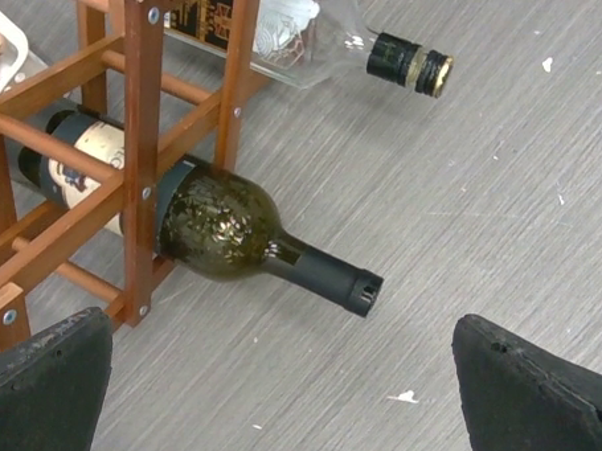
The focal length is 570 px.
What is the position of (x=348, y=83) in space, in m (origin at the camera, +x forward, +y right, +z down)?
(0.480, 0.039, -0.117)

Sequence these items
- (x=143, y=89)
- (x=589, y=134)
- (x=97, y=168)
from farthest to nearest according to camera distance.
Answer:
(x=589, y=134) > (x=97, y=168) > (x=143, y=89)

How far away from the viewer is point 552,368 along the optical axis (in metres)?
0.10

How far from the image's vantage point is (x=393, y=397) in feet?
1.45

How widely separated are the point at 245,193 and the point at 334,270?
79 millimetres

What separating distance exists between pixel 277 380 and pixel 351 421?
6.7 centimetres

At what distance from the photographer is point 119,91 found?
20.29 inches

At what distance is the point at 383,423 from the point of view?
1.443ft

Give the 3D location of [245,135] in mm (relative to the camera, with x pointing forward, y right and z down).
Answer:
(490, -48, -76)

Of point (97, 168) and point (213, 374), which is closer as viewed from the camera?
point (97, 168)

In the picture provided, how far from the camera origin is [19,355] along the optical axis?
0.10 meters

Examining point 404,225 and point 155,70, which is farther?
point 404,225

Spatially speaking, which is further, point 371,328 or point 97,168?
point 371,328

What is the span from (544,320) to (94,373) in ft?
1.24

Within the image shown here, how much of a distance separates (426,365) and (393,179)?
0.489 feet

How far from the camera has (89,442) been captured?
0.13m

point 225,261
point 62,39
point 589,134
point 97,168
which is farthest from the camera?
point 62,39

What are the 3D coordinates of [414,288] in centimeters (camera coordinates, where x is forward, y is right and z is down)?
(44.9, 8.9, 5.0)

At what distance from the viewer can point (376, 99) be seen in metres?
0.47

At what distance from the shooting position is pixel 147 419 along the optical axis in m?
0.47

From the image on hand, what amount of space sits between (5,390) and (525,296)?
0.41 m

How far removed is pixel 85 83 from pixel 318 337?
0.861ft

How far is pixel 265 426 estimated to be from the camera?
45.5cm
